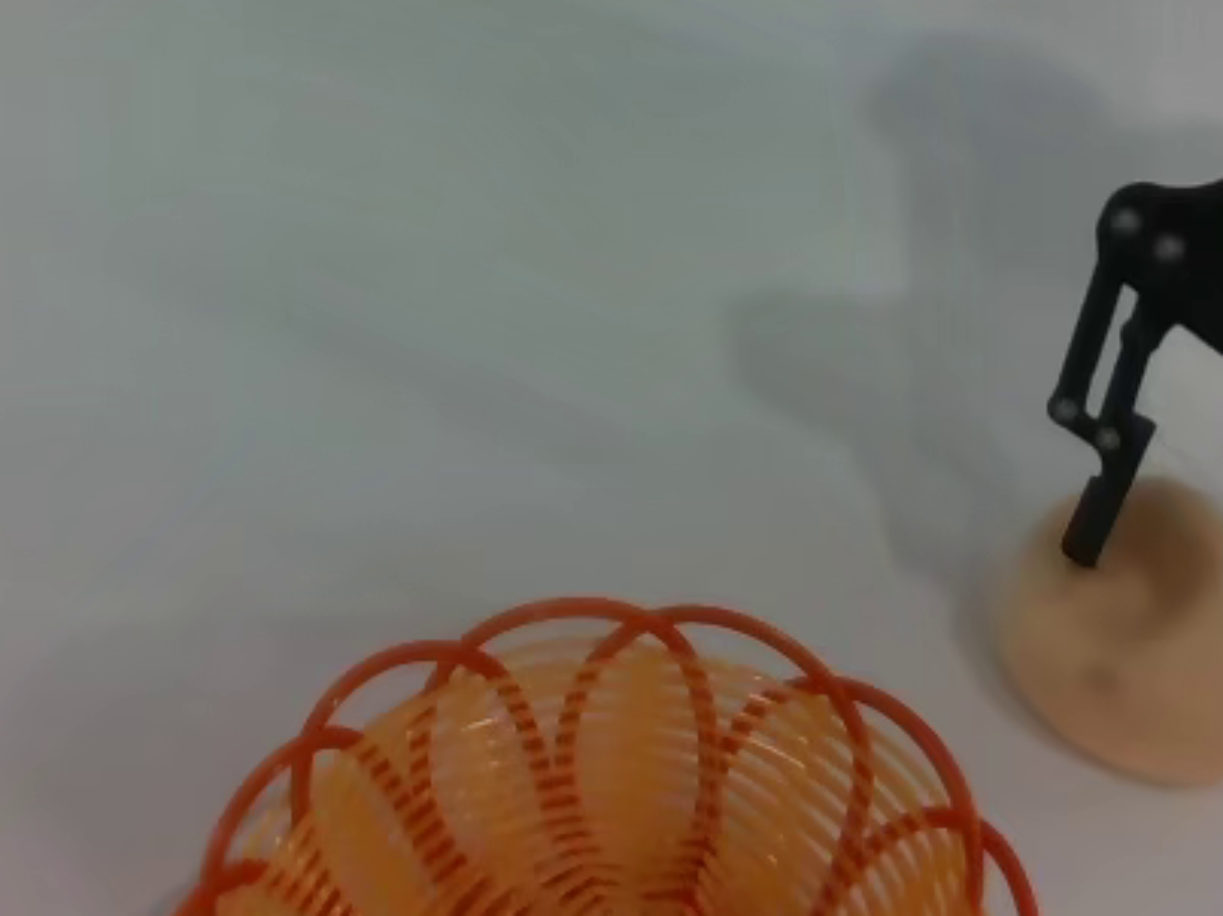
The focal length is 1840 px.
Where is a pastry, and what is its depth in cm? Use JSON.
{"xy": [1151, 674], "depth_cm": 39.1}
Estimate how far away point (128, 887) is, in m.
0.336
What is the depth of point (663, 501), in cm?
43.6
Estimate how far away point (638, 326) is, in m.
0.487
